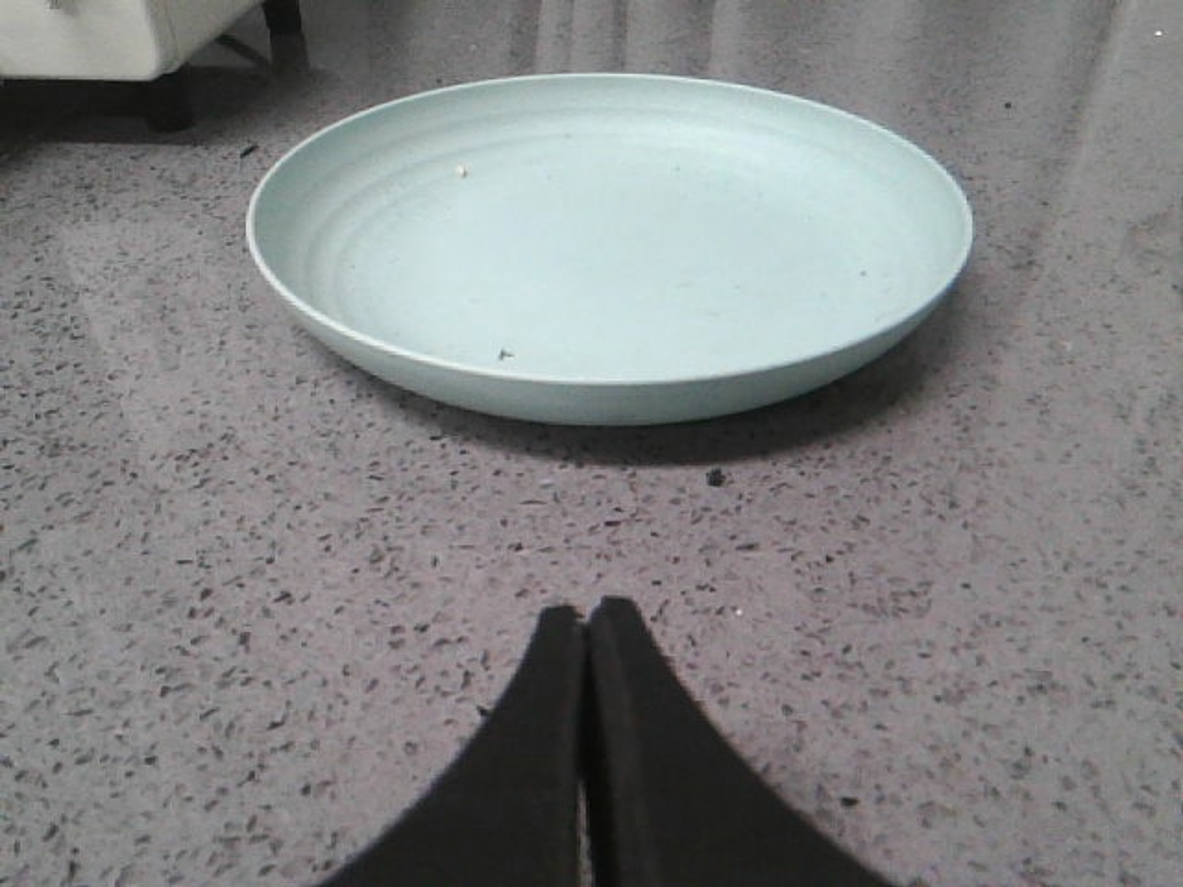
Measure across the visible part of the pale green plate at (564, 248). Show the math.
Real span: about 18.2 cm
Opposite edges: (250, 249), (967, 249)
Span in pixels = 967 - 250 = 717 px
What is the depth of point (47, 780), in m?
0.145
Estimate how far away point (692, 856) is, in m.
0.064
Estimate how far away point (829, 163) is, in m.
0.303
